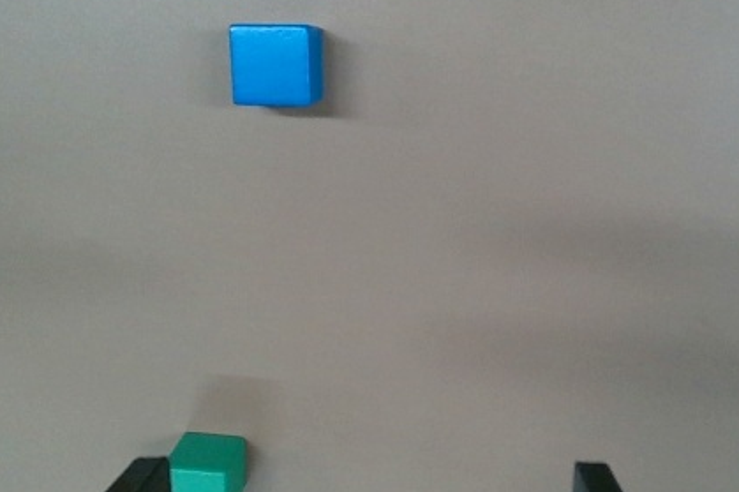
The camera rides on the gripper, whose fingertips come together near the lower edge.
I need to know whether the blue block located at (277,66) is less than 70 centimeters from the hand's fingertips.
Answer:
yes
